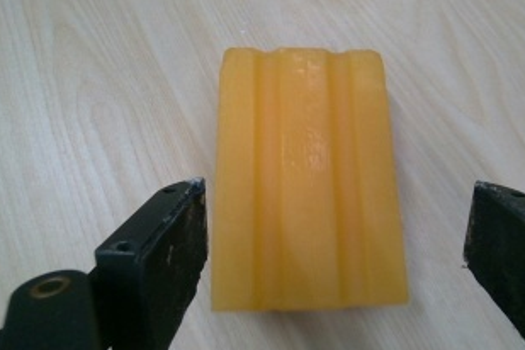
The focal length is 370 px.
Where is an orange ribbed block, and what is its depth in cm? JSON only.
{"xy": [306, 245], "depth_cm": 13.6}
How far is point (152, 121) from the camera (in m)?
0.177
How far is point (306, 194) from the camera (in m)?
0.140
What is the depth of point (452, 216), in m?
0.172
